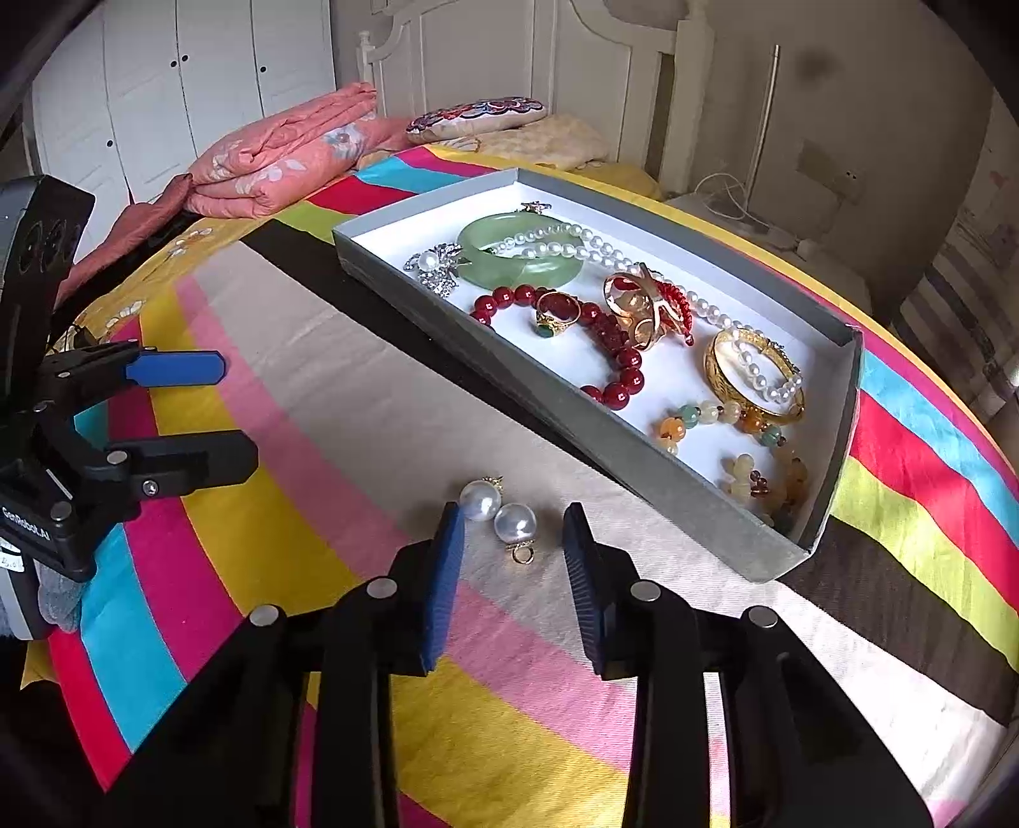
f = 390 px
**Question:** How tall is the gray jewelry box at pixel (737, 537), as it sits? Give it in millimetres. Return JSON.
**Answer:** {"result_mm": 31}

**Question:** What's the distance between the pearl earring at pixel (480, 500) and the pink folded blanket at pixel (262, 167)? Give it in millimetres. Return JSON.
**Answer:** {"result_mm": 1097}

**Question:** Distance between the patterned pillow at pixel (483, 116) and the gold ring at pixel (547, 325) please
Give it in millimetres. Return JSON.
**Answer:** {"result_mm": 878}

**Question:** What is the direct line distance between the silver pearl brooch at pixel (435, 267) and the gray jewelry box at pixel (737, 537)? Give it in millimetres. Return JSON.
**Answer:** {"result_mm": 188}

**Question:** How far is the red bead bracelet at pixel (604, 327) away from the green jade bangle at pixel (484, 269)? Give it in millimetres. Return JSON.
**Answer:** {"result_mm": 71}

